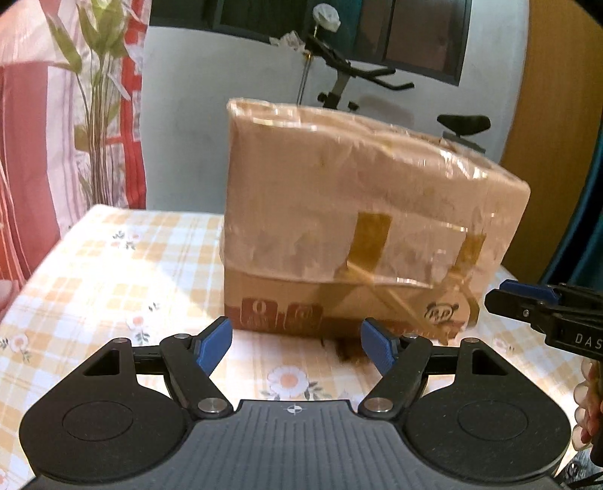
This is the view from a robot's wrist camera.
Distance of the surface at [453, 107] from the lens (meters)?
1.090 m
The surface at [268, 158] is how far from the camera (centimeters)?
18.7 cm
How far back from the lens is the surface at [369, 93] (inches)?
52.1 in
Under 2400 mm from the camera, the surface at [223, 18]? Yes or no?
Yes
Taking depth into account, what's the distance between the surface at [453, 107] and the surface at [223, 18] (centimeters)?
121.6 cm
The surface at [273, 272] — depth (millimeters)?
242 mm
